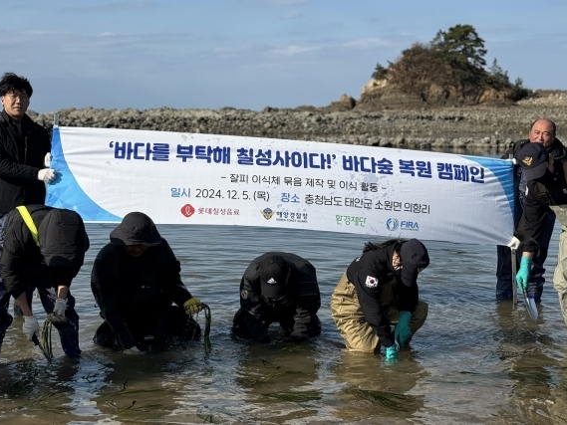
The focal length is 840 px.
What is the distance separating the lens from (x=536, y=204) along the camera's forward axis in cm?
638

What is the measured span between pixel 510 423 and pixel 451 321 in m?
2.49

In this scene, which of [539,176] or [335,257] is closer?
[539,176]

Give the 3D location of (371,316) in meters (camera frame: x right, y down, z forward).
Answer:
(0.63, 0.74, 6.00)

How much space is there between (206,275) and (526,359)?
3997mm

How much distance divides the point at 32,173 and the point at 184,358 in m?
1.81

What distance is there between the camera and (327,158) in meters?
7.27

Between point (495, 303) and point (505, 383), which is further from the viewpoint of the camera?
point (495, 303)

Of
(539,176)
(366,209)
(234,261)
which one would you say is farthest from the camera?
(234,261)

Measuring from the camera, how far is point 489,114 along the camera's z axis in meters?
37.7

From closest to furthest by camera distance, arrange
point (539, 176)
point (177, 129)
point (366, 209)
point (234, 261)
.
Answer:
1. point (539, 176)
2. point (366, 209)
3. point (234, 261)
4. point (177, 129)

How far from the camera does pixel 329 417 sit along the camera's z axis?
5.16 metres

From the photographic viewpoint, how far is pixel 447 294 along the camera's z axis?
8640 mm

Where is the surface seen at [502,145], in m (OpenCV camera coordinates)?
(7.16, -2.18, 27.40)

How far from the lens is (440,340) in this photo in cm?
692

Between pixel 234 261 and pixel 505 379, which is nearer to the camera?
pixel 505 379

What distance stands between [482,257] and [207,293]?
3749 mm

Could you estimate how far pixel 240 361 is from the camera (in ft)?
20.5

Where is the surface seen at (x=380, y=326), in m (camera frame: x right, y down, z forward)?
(0.69, 0.82, 6.02)

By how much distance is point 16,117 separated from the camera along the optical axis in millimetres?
6343

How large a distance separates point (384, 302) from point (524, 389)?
1208 mm

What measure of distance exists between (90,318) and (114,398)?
2.12 m

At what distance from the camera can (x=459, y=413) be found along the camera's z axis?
5225 millimetres
